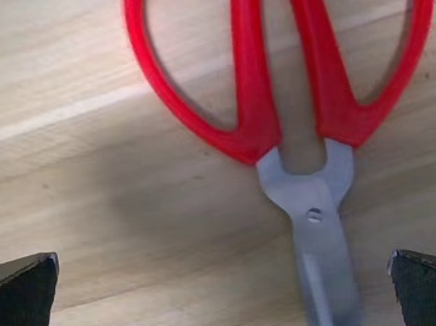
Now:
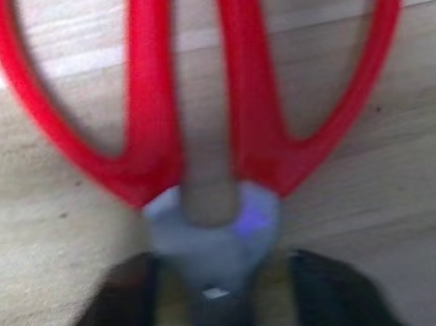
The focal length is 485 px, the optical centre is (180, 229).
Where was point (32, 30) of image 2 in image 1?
[164, 51]
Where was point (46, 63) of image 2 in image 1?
[176, 72]
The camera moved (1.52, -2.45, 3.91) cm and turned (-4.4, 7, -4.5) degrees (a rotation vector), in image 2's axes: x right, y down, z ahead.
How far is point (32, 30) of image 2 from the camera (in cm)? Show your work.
In image 1: (164, 51)
Lens distortion: small
Corrected for the turn = (164, 51) rotated by (4.4, -7, 4.5) degrees = (119, 2)
Shift in x = 119 - 32 = 87 px
Pixels from centre = 119 - 180 = -61 px
Depth = (focal length * move right - pixels from centre * move ahead) / shift = (485 * 1.52 - (-61) * 3.91) / 87 = (737.2 - (-238.51)) / 87 = 975.71 / 87 = 11.2 cm
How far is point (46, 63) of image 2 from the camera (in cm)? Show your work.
In image 1: (176, 72)
Lens distortion: small
Corrected for the turn = (176, 72) rotated by (4.4, -7, 4.5) degrees = (130, 26)
Shift in x = 130 - 46 = 84 px
Pixels from centre = 130 - 180 = -50 px
Depth = (focal length * move right - pixels from centre * move ahead) / shift = (485 * 1.52 - (-50) * 3.91) / 84 = (737.2 - (-195.5)) / 84 = 932.7 / 84 = 11.1 cm
